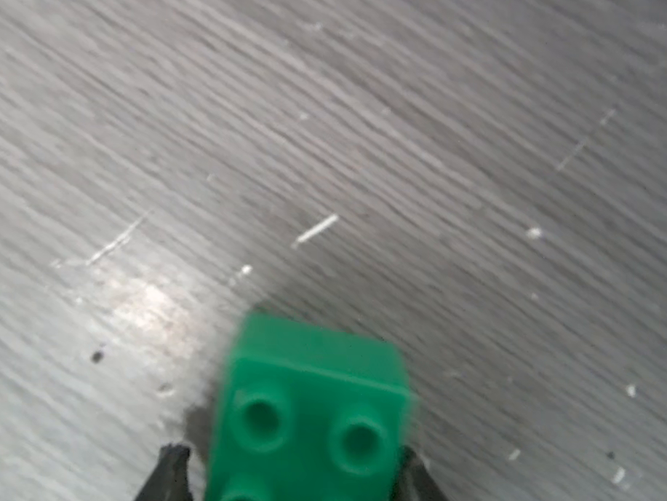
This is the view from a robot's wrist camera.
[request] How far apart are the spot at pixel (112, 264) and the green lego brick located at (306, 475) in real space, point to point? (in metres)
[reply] 0.053 metres
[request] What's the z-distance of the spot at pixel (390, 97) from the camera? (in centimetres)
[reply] 9.1 centimetres
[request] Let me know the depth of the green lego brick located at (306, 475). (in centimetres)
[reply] 8.5 centimetres
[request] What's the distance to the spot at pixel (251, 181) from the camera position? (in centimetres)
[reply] 9.4 centimetres
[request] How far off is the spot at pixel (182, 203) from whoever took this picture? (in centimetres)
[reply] 9.5 centimetres
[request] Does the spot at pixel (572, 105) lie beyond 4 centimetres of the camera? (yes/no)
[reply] yes
